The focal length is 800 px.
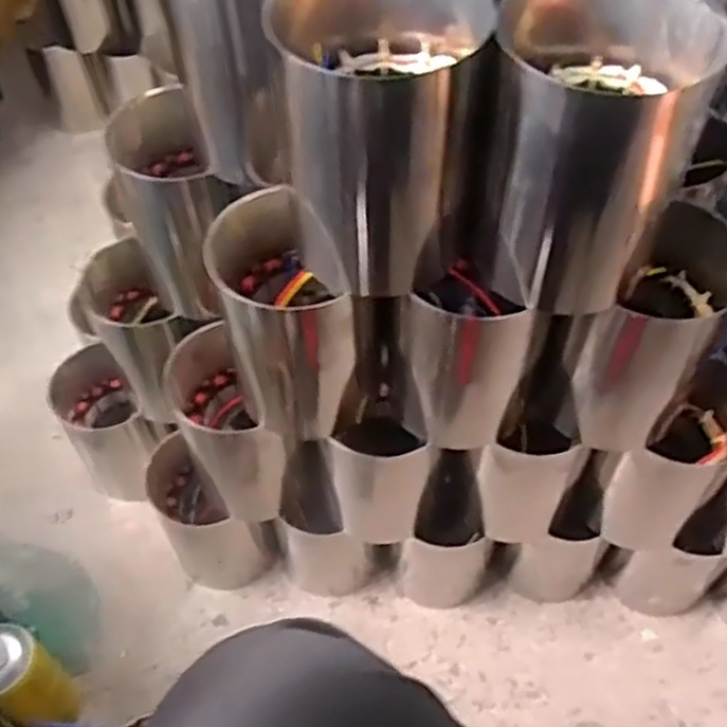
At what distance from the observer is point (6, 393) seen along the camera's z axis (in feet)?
3.81

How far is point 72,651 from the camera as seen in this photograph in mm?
866

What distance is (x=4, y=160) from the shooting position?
1.35 metres

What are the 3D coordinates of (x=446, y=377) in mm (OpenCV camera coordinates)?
(63, 11, 611)

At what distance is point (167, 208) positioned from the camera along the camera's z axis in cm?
65.9

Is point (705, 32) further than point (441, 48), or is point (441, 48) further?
point (441, 48)

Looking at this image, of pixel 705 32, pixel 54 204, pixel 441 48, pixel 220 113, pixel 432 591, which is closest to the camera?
pixel 705 32

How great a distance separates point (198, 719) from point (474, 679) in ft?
1.83

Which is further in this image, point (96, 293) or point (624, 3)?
point (96, 293)

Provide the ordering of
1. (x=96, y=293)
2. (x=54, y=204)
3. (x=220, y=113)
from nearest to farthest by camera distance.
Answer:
(x=220, y=113), (x=96, y=293), (x=54, y=204)

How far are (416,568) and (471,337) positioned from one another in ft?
1.22

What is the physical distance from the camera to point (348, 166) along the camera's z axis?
0.48 m

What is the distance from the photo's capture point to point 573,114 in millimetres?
423

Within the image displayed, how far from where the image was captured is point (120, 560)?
0.92 metres

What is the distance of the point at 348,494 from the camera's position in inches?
29.17

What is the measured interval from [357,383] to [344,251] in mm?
142

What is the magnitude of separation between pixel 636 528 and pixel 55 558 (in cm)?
64.0

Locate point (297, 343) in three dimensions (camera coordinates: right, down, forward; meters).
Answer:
(-0.048, -0.014, 0.586)

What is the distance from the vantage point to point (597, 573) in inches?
35.01

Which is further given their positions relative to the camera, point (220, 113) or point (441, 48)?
point (220, 113)

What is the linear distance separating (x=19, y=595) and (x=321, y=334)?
1.794 feet

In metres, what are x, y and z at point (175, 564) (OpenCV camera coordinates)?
(-0.213, 0.228, 0.906)

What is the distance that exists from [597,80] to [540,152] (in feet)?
0.29
